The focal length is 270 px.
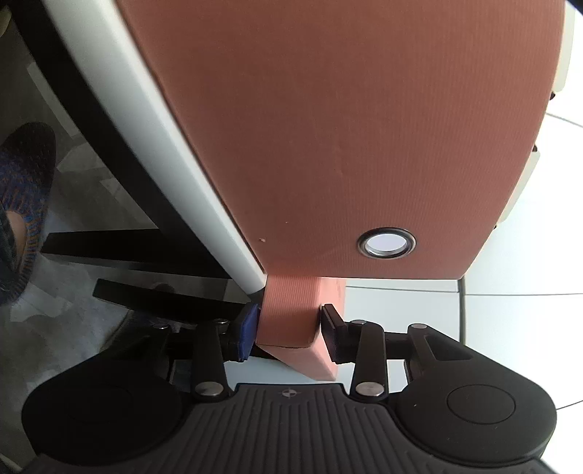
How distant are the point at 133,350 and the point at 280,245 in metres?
0.077

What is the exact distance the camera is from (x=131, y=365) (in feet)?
0.209

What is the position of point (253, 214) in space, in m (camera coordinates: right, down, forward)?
(-0.014, -0.012, 0.107)

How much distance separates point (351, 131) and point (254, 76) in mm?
30

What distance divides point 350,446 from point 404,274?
0.336ft

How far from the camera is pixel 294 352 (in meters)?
0.148

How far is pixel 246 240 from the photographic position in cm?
12.6

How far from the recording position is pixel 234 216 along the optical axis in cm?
11.0

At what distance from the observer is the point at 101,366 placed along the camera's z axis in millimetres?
59

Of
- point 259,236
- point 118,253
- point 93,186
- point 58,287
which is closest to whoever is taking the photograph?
point 259,236

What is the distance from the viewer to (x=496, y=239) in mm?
660

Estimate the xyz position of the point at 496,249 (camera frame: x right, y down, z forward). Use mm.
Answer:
(620, 14, 646)

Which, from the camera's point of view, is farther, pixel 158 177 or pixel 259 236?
pixel 259 236

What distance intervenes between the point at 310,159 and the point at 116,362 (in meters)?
0.085

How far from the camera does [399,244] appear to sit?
11.0 centimetres

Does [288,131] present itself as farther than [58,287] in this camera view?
No

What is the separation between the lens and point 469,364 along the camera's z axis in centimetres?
6.2

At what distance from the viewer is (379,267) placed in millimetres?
127

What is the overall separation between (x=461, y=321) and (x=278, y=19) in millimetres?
738

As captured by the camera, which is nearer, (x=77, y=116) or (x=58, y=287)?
(x=77, y=116)

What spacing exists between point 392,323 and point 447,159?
24.87 inches

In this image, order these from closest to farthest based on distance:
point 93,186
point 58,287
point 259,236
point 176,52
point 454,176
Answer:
point 176,52 < point 454,176 < point 259,236 < point 58,287 < point 93,186

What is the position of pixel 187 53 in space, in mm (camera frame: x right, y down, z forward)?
(-26, -48, 53)
